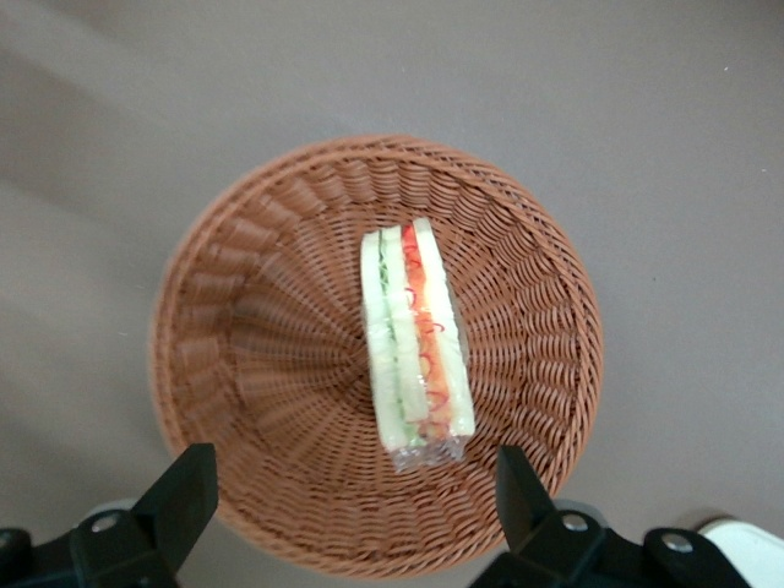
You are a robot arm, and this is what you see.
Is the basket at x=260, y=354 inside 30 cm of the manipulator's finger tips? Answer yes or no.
yes

